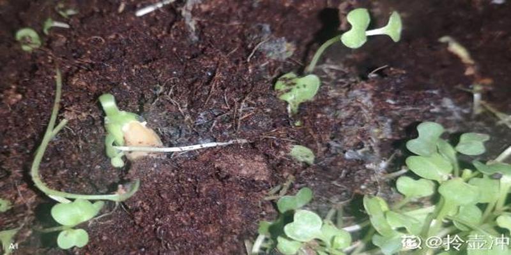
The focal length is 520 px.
Give me a length estimate for the white root seen at (181, 148). Report lengths in centimetres. Round it.
=> 3
I need the length of the green leaf seen at (75, 211). Report lengths in centimetres. Round it.
=> 1
